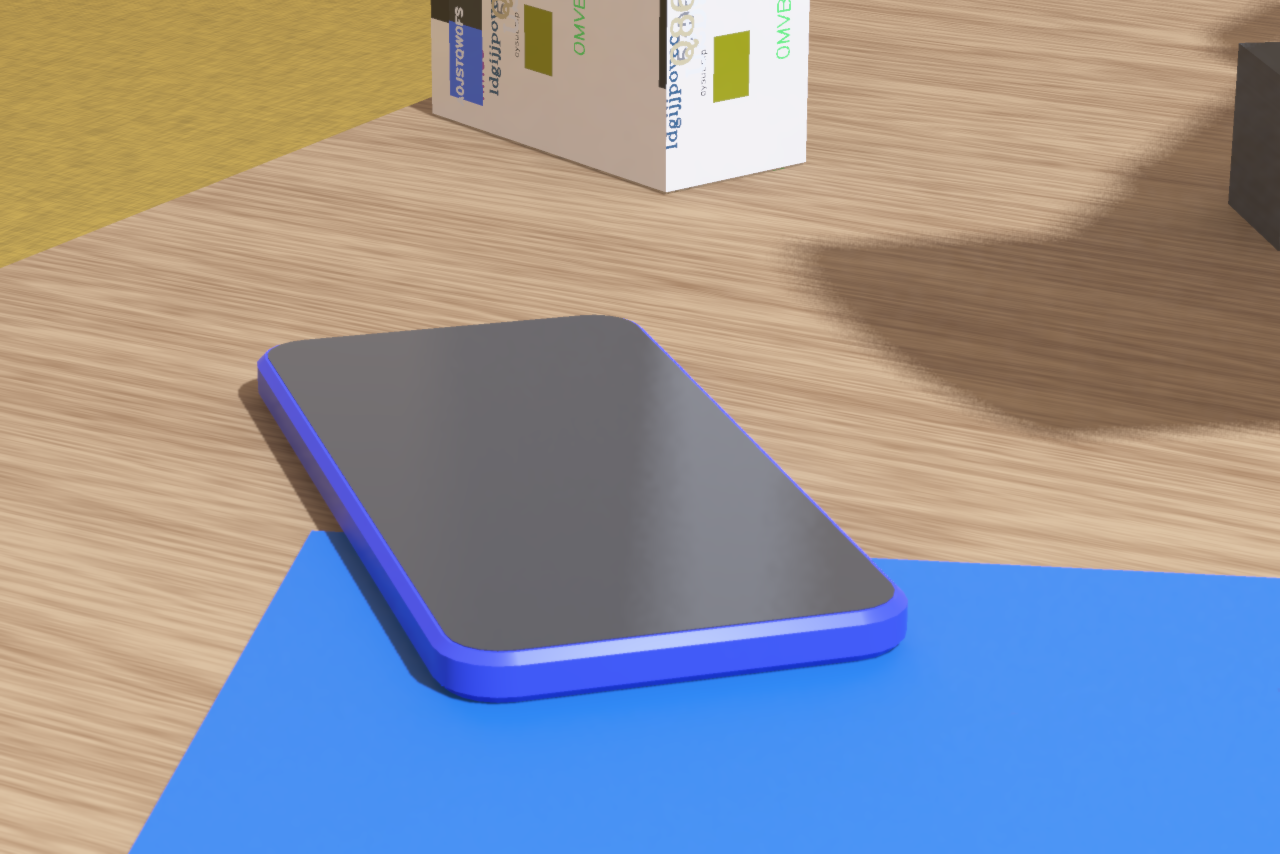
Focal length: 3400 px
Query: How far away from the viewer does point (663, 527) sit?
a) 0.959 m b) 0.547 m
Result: b)
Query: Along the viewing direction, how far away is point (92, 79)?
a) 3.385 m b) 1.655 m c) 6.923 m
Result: a)
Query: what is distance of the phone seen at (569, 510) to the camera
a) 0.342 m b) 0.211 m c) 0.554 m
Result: c)
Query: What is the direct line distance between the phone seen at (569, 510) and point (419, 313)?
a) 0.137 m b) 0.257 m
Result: a)
